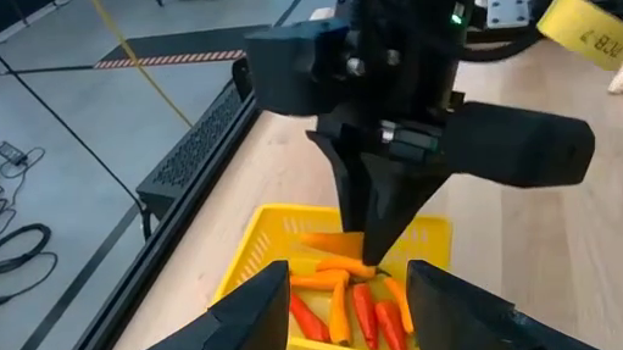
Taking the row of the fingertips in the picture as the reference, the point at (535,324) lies below it.
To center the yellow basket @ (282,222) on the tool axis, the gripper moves 3.7 cm to the left and 6.1 cm down.
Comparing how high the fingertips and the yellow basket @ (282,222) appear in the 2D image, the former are lower.
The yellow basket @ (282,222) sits 22.1 cm from the gripper's fingertips.
